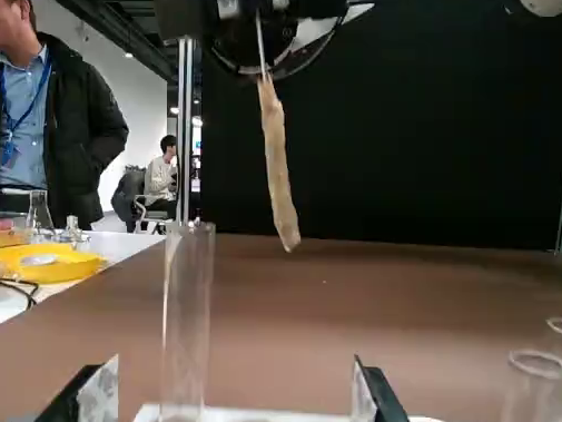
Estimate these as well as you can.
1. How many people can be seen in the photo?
Two
2. What's nearer the camera in this picture, pixel (84, 150) or pixel (47, 391)?
pixel (47, 391)
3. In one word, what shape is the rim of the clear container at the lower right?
Round
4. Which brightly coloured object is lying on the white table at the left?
A yellow round object
